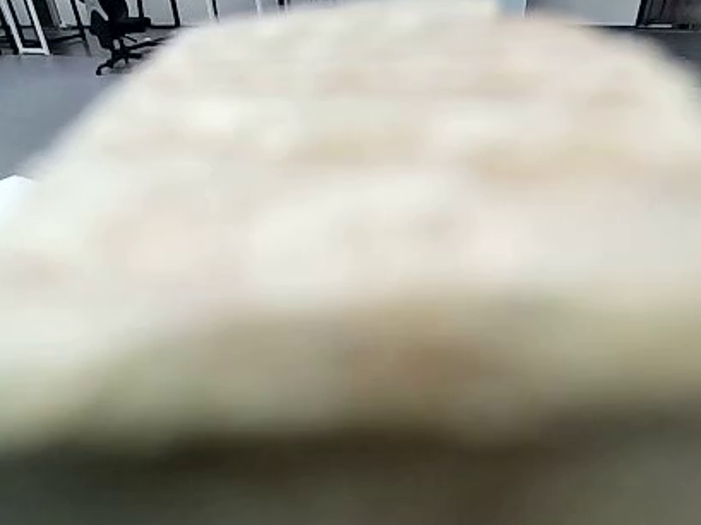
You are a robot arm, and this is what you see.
camera range to the spot at pixel (427,64): 8.8 cm
the spot at pixel (300,156) z distance from camera: 6.7 cm
camera range to the spot at pixel (487,162): 6.6 cm
Euclidean distance the spot at pixel (537,74) to the spot at pixel (384,131): 2.8 cm
the spot at pixel (341,143) z-depth: 7.0 cm
the spot at pixel (384,131) depth value: 7.1 cm
the spot at pixel (648,177) observed depth: 6.5 cm
the spot at pixel (300,156) distance from the spot at pixel (648,177): 4.1 cm
